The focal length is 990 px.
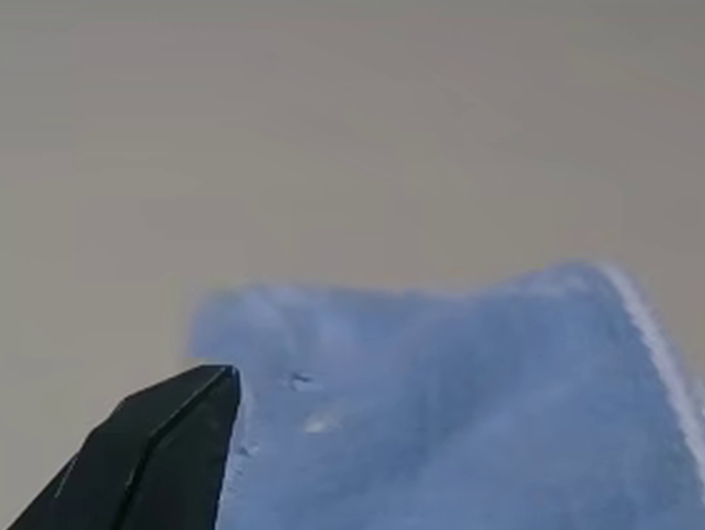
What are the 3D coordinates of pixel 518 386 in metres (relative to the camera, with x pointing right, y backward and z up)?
(0.037, -0.216, -0.027)

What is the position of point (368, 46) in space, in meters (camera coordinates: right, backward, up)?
(0.010, -0.576, 0.125)

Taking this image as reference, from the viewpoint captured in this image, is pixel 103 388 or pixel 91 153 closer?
pixel 103 388

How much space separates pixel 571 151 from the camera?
452 mm

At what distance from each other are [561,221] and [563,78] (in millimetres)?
165

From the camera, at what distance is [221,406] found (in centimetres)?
11.7

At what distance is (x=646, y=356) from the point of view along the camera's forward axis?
21.8 cm

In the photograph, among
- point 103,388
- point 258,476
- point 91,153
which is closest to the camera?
point 258,476

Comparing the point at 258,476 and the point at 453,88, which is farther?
the point at 453,88

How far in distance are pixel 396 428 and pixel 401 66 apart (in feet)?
1.22

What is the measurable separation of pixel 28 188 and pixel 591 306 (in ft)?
0.87

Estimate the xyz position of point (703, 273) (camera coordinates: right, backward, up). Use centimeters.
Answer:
(13.0, -35.8, -0.4)

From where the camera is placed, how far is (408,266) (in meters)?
0.36

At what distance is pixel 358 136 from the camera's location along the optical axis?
46.7cm

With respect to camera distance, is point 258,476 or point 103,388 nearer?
point 258,476

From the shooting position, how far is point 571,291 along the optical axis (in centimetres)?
24.7

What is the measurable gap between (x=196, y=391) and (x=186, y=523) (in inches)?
0.59

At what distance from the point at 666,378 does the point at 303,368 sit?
0.08 metres

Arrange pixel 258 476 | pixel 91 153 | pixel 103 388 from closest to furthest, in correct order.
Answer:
1. pixel 258 476
2. pixel 103 388
3. pixel 91 153

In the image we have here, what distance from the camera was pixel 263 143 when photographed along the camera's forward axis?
1.501ft

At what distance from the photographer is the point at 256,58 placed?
556mm

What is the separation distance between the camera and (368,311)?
252 millimetres
